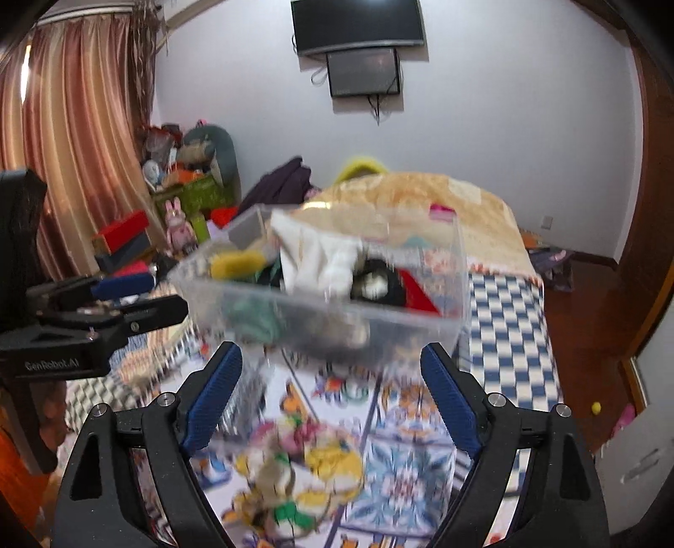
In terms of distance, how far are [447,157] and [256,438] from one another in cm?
158.5

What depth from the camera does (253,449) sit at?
0.455 feet

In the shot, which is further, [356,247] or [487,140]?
[487,140]

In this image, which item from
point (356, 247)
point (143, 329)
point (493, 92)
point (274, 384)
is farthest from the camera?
point (493, 92)

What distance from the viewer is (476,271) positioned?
0.280 m

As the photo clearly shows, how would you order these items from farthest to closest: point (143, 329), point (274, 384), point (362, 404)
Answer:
point (274, 384), point (362, 404), point (143, 329)

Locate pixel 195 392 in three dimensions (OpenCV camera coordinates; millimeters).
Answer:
(-44, 37, 71)

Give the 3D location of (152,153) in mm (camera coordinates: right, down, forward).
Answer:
(-1363, -972, 1496)

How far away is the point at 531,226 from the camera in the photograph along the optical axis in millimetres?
1318

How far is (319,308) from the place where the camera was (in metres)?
0.166

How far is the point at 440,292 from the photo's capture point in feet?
0.852

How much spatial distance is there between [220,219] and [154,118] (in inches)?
58.10

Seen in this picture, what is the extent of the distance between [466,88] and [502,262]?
1.187 metres

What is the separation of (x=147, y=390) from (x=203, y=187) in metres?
1.579

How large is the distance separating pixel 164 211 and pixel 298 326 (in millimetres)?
1782

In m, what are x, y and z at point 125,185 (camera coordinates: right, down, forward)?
(-1.399, -0.648, 1.296)

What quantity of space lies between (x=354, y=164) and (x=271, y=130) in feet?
1.948

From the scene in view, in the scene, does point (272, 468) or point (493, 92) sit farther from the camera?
point (493, 92)

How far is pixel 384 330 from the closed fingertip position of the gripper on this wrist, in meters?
0.045

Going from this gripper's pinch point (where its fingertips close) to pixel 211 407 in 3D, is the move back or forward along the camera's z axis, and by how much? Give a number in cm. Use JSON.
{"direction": "back", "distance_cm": 5.6}

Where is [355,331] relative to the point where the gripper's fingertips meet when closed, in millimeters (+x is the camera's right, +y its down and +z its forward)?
(16, -2, 41)

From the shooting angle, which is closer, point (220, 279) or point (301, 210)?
point (220, 279)

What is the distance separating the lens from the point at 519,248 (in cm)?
56.7

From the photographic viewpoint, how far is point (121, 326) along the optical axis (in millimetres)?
98

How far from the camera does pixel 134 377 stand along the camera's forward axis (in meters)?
0.211

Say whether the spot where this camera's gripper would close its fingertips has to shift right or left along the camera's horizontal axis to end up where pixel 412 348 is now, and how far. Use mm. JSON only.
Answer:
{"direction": "right", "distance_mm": 53}

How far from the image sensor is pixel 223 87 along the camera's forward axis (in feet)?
4.389
